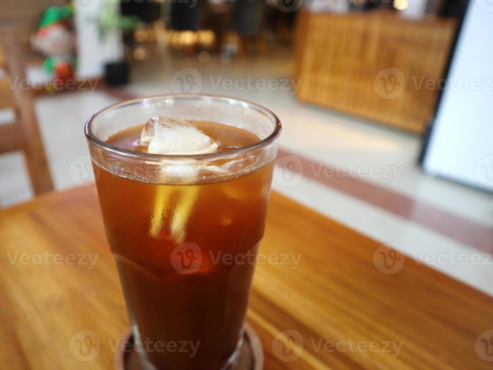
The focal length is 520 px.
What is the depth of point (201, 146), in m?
0.24
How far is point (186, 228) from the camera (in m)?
0.23
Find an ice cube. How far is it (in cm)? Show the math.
Location: (175, 138)
Endpoints: (142, 131), (218, 145)
Span in pixels = √((218 − 142)² + (145 − 131)²) = 77 px
Physical span ≈ 3.5 cm
Distance from the camera = focal length × physical span / span in pixels = 520 × 3.5 / 77 = 23.6 cm
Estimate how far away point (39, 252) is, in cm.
34.5
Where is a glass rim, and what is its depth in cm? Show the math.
Location: (181, 156)
Endpoints: (84, 133), (281, 126)
Span in pixels = √((281 − 84)² + (133 − 126)²) = 197 px
Physical span ≈ 8.5 cm
Distance from the camera = focal length × physical span / span in pixels = 520 × 8.5 / 197 = 22.4 cm
